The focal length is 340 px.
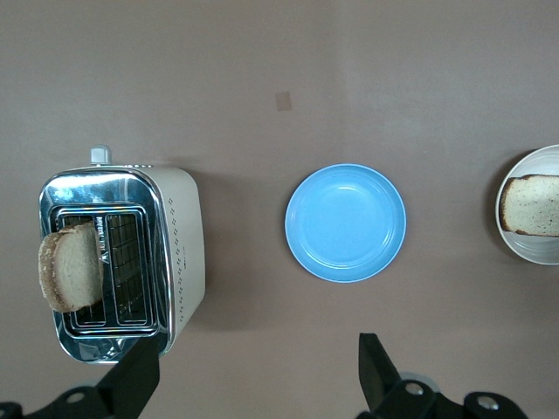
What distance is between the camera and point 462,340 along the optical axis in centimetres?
60.8

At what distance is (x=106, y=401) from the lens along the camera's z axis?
0.109 metres

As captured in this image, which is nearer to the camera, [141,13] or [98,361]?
[98,361]

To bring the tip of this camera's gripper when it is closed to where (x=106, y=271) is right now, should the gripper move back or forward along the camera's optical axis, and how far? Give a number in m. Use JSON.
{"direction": "forward", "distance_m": 0.245}

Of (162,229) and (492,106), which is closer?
(162,229)

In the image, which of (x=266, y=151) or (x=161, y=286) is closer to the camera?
(x=161, y=286)

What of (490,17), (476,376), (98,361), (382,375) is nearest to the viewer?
(382,375)

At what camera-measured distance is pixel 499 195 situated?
0.556m

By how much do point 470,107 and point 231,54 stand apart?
401 mm

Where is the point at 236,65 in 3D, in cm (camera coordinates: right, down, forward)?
(-7.5, -24.1, 54.8)

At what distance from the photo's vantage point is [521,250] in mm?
565

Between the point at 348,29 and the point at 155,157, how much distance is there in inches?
14.90

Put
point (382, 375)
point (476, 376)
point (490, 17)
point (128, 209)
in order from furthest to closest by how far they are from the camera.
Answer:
point (476, 376), point (490, 17), point (128, 209), point (382, 375)

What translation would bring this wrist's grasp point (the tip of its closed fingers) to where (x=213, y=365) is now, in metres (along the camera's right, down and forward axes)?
(-0.116, 0.219, 0.457)

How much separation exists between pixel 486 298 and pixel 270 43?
1.883 feet

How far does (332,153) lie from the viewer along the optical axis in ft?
1.857

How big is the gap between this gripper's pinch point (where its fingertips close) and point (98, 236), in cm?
31.9

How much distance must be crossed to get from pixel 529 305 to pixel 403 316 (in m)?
0.226

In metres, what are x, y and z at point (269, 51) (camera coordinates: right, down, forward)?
(-0.021, -0.261, 0.545)

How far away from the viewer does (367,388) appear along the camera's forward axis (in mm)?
134

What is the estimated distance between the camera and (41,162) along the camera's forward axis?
574 mm

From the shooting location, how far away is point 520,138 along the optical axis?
0.559 metres

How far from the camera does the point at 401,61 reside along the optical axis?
0.545 meters

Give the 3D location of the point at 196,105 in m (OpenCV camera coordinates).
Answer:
(-0.141, -0.179, 0.558)

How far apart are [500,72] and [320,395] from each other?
2.104ft

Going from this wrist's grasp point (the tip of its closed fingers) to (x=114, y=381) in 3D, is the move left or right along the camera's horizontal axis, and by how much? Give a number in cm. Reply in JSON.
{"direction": "left", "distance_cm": 4.7}

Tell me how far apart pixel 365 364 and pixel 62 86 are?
25.17 inches
